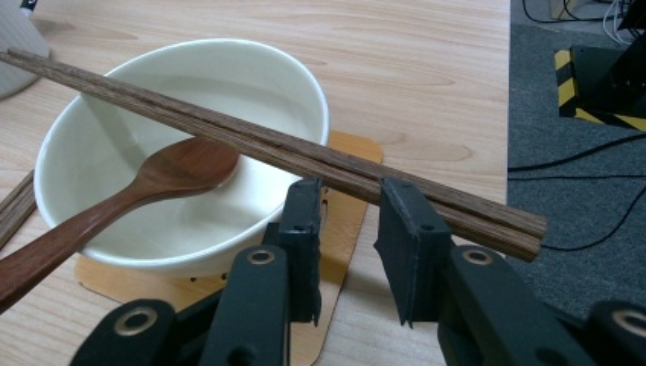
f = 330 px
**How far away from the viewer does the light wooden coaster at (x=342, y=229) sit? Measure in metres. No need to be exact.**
0.18 metres

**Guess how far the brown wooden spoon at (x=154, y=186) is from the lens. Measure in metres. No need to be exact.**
0.14 metres

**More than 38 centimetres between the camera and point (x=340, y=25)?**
no

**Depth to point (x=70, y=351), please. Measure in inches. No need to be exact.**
6 inches

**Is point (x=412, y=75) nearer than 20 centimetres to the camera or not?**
no

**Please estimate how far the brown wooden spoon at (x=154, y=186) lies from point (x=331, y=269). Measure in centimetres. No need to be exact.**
9 centimetres

